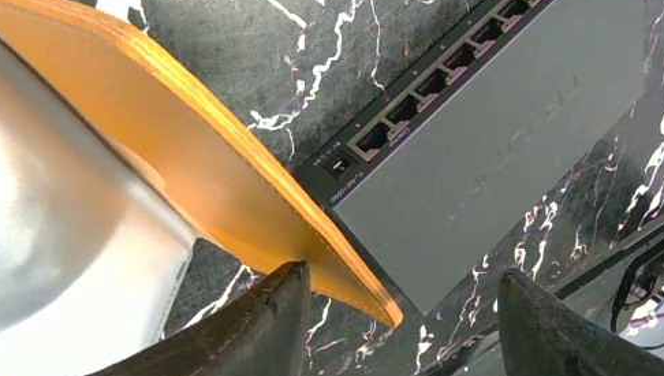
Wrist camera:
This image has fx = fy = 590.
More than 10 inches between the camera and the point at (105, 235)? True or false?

False

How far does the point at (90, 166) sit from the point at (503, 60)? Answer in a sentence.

The point at (503, 60) and the point at (90, 166) are 5.4 inches apart.

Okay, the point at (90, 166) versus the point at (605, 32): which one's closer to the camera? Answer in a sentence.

When the point at (90, 166) and the point at (605, 32) are compared by distance to the camera, the closer is the point at (90, 166).

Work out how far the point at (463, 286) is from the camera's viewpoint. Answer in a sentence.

Measured from the camera, the point at (463, 286) is 13.0 inches away.

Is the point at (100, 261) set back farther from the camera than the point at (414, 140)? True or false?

False

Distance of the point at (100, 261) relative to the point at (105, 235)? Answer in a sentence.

In the real scene, the point at (105, 235) and the point at (100, 261) are separated by 0.3 inches, point to point.

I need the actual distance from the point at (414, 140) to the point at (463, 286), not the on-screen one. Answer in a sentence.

A string stretched from the point at (414, 140) to the point at (463, 286) would measure 6.1 inches.

